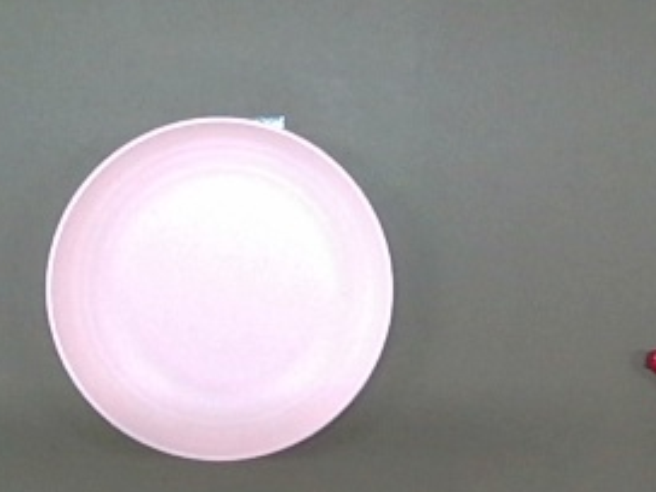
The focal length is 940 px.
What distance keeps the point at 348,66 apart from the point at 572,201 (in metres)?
0.16

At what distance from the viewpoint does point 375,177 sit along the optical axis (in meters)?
0.57

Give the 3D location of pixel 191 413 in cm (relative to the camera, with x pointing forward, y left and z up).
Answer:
(55.2, 8.1, -9.9)

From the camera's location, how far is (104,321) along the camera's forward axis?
1.797ft

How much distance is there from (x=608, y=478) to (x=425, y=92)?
10.55 inches

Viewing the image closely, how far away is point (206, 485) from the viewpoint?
566mm

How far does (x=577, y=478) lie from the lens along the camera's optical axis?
58.2 centimetres

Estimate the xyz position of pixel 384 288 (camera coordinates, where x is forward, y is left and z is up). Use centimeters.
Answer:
(54.8, -3.3, -2.5)

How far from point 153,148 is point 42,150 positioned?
7.0 cm

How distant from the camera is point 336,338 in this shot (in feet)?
1.83

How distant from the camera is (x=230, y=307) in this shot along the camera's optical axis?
1.832 ft

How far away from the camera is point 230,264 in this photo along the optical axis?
55.8cm

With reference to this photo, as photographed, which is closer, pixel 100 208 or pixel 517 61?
pixel 100 208

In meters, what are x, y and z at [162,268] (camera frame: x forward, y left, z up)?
(0.554, 0.097, -0.014)

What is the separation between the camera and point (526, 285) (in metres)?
0.58

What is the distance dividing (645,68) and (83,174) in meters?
0.35

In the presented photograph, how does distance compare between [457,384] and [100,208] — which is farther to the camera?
[457,384]

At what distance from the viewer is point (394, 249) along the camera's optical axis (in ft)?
1.88

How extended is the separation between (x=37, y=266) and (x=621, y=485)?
38.5 centimetres

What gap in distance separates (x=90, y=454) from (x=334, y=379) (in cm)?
15.4
